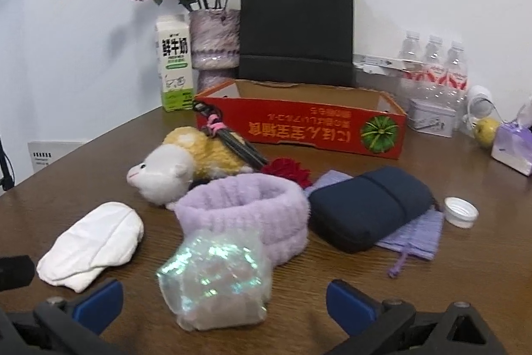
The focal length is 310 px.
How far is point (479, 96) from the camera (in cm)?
52.3
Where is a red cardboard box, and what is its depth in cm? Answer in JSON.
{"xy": [322, 116], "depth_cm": 42.4}
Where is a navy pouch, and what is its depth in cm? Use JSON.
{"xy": [355, 212], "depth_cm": 24.0}
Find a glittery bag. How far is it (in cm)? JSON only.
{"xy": [216, 282], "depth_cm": 16.0}
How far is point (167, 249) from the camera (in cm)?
25.8
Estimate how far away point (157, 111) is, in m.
0.721
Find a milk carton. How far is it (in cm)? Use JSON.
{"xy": [174, 55], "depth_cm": 65.0}
